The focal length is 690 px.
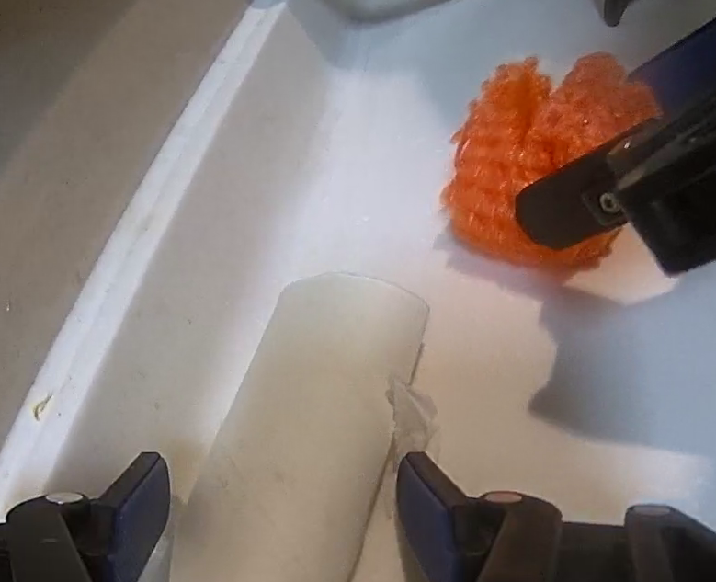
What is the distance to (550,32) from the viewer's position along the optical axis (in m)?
0.29

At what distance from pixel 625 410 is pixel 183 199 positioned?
141mm

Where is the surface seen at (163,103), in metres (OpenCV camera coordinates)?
(-0.065, -0.064, 0.218)

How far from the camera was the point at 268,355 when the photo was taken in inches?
7.35

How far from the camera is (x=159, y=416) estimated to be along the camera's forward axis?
0.18 meters

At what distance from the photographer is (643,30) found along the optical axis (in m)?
0.27

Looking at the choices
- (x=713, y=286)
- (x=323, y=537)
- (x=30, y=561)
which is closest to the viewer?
(x=30, y=561)

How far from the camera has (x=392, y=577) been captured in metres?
0.16

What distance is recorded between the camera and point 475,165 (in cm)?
18.9

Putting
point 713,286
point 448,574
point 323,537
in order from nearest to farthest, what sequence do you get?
point 448,574, point 323,537, point 713,286

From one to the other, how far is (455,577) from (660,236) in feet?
0.22

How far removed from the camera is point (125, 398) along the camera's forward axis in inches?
6.79

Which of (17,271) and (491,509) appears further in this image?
(17,271)

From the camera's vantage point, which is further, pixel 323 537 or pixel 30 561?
pixel 323 537

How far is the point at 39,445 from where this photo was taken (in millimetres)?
149

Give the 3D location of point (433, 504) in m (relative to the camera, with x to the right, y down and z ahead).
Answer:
(0.014, 0.037, 0.117)

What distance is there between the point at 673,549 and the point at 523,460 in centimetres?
8.0

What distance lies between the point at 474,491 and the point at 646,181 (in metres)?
0.09

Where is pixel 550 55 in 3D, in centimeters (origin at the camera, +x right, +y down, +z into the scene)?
(8.6, -10.3, 28.2)

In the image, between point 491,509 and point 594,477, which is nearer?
point 491,509

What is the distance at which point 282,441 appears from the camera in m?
0.17

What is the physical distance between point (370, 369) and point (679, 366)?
0.08 metres

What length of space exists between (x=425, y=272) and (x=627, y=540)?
14.1 cm
